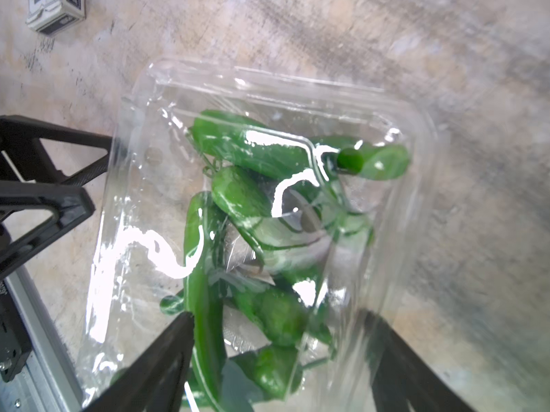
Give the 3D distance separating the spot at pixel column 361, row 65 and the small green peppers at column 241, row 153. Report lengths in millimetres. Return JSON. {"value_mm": 81}
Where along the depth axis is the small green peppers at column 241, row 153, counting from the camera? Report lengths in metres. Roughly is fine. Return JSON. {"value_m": 0.12}
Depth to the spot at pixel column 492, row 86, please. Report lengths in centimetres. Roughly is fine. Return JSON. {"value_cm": 10}
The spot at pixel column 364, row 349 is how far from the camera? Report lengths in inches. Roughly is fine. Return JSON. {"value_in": 4}
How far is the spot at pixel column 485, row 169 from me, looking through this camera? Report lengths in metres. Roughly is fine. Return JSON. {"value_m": 0.11}
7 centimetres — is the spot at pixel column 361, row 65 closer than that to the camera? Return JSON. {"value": false}
